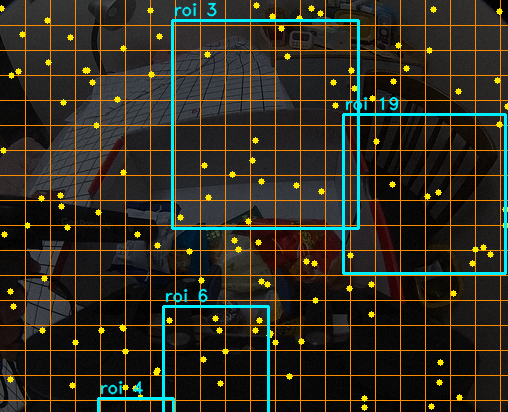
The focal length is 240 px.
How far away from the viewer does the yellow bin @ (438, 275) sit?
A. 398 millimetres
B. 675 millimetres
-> B. 675 millimetres
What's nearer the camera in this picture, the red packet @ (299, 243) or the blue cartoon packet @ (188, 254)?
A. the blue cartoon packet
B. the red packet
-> B. the red packet
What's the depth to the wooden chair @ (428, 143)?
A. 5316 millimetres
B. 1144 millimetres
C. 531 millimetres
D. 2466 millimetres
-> C. 531 millimetres
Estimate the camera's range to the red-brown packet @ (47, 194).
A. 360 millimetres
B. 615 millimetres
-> A. 360 millimetres
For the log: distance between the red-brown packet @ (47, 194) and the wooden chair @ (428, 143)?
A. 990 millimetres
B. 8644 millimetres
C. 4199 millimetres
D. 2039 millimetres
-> A. 990 millimetres
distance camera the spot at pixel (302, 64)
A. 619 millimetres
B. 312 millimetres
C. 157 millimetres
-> A. 619 millimetres
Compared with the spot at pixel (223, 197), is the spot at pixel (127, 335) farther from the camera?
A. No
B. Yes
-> A. No
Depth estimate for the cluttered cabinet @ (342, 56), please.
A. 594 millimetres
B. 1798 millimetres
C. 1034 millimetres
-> A. 594 millimetres
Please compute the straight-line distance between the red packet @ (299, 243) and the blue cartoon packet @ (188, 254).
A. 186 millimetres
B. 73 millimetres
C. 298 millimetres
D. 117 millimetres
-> D. 117 millimetres
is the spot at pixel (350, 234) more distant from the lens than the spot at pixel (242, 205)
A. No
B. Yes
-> A. No
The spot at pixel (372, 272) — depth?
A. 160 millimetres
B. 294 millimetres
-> A. 160 millimetres
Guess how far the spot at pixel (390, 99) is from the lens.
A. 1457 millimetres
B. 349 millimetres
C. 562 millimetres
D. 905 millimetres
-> C. 562 millimetres
